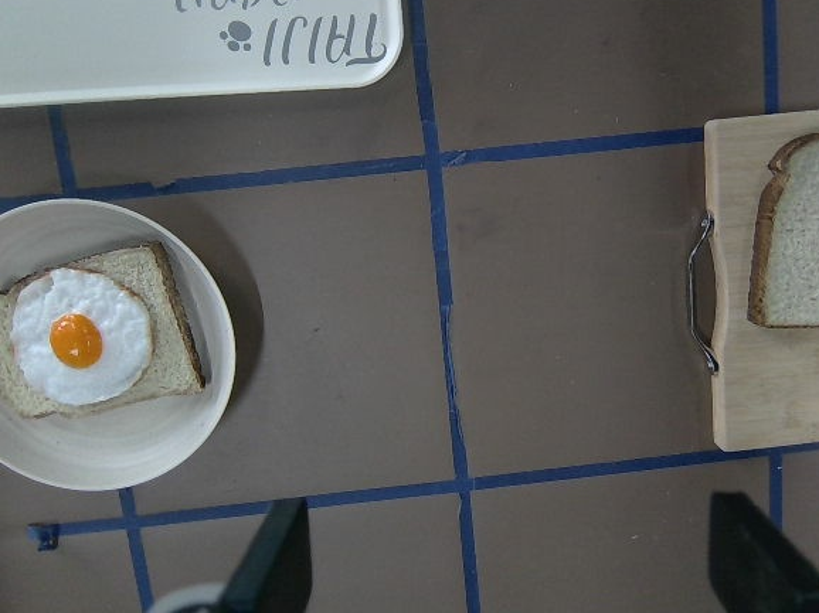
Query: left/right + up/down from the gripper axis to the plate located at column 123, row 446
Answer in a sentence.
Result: The gripper should go 0.246 m left and 0.097 m down.
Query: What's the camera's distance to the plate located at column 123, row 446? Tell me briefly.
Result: Estimated at 0.462 m.
